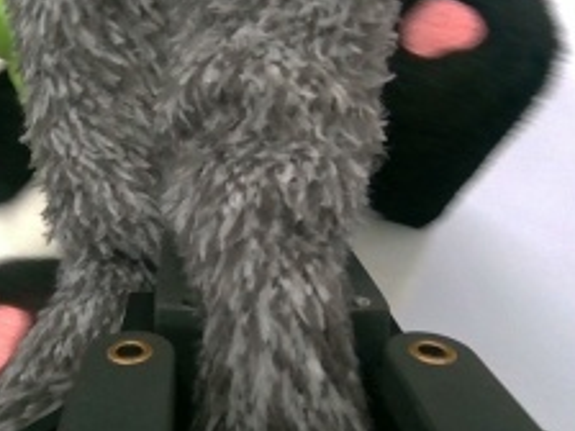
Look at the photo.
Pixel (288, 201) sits 3.0 inches from the camera.
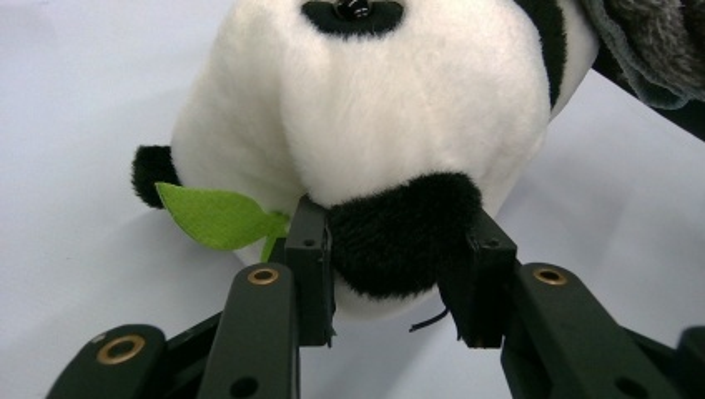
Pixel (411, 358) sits 6.3 inches from the camera.
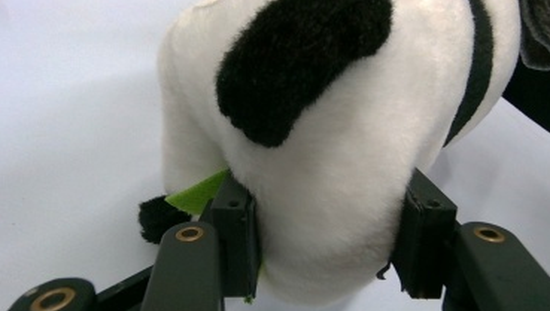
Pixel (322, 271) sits 3.4 inches from the camera.
